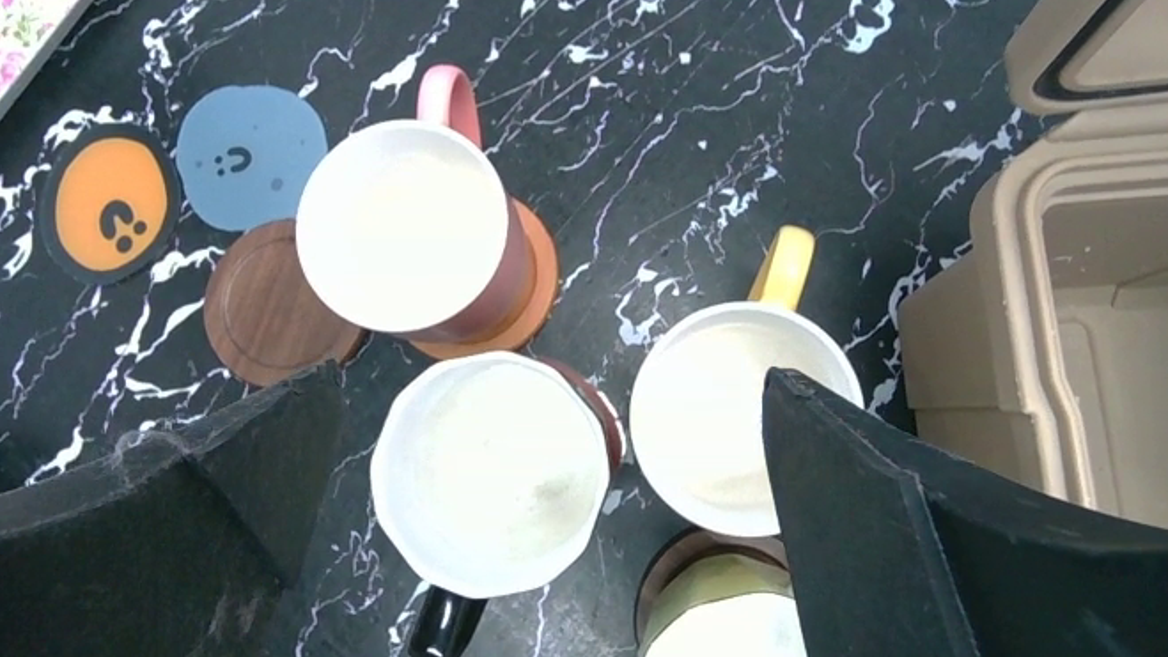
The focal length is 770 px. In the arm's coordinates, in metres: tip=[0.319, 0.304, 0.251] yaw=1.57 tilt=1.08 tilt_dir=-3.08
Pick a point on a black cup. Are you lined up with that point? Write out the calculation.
Black cup: pixel (490, 473)
Going straight down, the gripper lands at: (601, 414)
Offset right in the picture ≈ -0.040 m
Offset up in the picture ≈ -0.019 m
Picture right, in the arm's axes = (cos(yaw), sin(yaw)) = (cos(1.57), sin(1.57)) = (0.001, 1.000)
Picture up, in the arm's axes = (-sin(yaw), cos(yaw)) = (-1.000, 0.001)
Move = offset right × picture right + offset up × picture up = -0.040 × (0.001, 1.000) + (-0.019) × (-1.000, 0.001) = (0.019, -0.040) m
Target = tip + move = (0.319, 0.304) + (0.019, -0.040) = (0.338, 0.264) m
Distance to move = √(0.019² + (-0.040)²) = 0.044 m
Lined up (within 0.02 m)? 0.044 ≥ 0.02, so no
